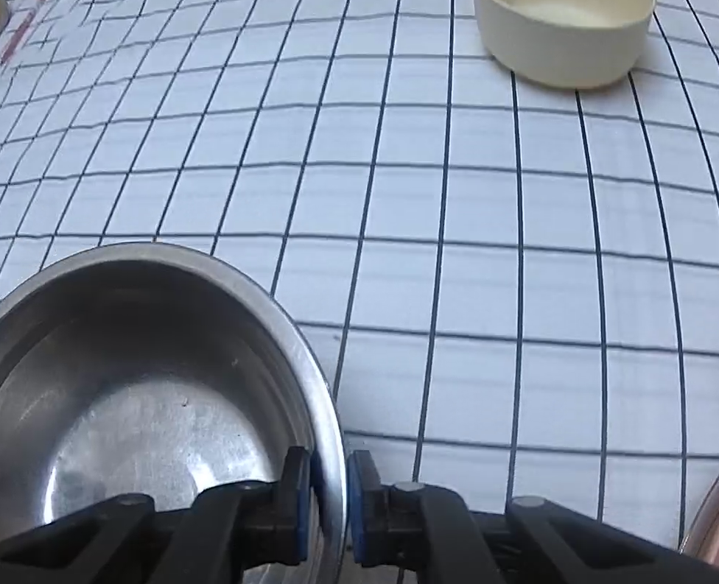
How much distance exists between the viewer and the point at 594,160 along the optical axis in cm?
26.7

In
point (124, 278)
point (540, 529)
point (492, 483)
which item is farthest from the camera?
point (492, 483)

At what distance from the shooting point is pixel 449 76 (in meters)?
0.31

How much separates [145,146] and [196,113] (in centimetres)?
3.9

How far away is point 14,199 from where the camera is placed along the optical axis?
0.33 metres

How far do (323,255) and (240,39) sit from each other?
0.666 feet

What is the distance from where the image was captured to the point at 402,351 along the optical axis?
0.23 m

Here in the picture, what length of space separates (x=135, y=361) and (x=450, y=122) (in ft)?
0.67

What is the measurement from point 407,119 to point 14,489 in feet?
0.87

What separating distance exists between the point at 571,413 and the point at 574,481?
0.092 ft

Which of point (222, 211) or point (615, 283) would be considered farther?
point (222, 211)

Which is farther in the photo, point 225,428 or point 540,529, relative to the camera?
point 225,428

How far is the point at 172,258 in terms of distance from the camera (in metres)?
0.17

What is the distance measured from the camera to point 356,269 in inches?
10.09

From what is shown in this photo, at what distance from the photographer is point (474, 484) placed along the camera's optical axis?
0.665ft

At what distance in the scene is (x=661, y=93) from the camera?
0.931ft

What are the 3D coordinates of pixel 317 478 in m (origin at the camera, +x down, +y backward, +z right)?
(0.046, -0.130, -0.010)

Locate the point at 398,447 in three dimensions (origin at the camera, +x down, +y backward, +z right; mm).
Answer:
(62, -215, 16)

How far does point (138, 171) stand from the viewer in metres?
0.31

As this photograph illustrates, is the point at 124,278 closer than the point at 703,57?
Yes

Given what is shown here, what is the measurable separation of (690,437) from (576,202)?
0.408 feet

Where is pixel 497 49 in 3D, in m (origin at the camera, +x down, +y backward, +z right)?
(-0.142, -0.291, 0.081)

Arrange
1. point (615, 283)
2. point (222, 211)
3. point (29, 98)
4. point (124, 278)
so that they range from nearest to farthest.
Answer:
point (124, 278) → point (615, 283) → point (222, 211) → point (29, 98)
